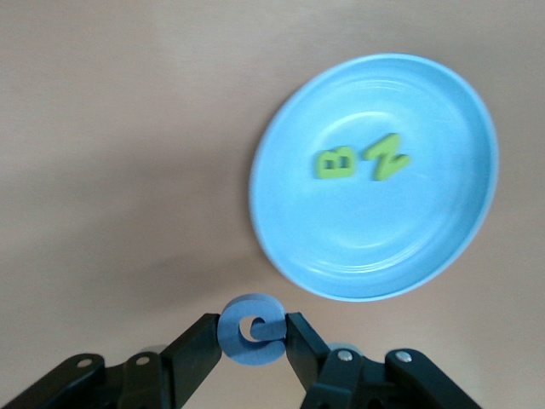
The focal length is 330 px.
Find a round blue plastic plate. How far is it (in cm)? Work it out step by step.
Pixel: (375, 168)
Edges: (280, 270), (467, 83)
Apparent size = sqrt((467 - 280)**2 + (270 - 83)**2) = 264 px
True size ~ 19.6 cm
Depth = focal length * true size / apparent size = 330 * 19.6 / 264 = 24.5 cm
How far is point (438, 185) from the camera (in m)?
0.279
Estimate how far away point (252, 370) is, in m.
0.321
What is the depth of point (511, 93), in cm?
27.0
